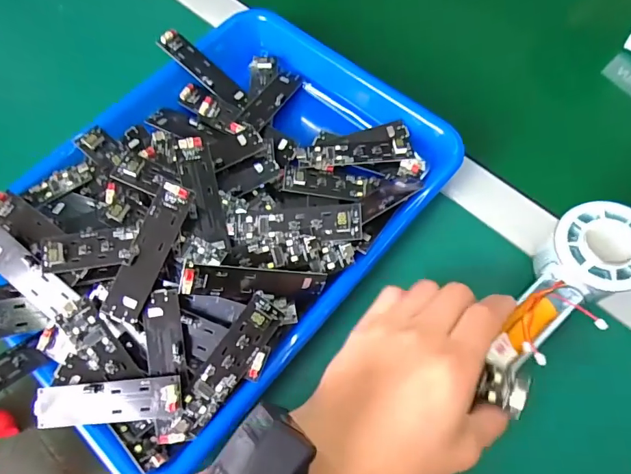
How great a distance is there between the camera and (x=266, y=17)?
1.279 ft

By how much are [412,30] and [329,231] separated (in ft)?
3.168

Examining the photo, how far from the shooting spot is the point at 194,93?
1.267 ft

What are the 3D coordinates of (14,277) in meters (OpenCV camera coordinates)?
(-0.197, 0.026, 0.283)

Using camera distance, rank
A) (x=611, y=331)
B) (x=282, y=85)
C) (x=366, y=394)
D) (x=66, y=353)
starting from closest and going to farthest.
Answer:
(x=366, y=394)
(x=66, y=353)
(x=611, y=331)
(x=282, y=85)

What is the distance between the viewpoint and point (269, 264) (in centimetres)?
28.2

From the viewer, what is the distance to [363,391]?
238 mm

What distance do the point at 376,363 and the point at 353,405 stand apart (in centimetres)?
2.6

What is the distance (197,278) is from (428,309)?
0.453 ft

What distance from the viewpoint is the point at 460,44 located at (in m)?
1.029

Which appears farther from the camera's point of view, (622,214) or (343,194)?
(343,194)

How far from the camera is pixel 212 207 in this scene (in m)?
0.295

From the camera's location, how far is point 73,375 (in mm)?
270

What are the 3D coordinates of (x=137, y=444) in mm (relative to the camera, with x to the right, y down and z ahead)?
(-108, 126, 263)

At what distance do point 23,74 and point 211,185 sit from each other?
0.467 metres

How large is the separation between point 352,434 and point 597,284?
174 mm

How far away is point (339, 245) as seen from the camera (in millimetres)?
286

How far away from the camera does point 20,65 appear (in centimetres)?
57.6

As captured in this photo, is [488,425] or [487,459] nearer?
[488,425]

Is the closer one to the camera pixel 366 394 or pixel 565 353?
pixel 366 394

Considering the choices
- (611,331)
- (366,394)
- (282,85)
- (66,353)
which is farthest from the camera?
(282,85)

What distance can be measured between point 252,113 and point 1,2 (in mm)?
425

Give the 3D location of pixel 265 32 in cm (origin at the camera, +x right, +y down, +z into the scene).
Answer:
(-4.6, -18.8, 39.8)
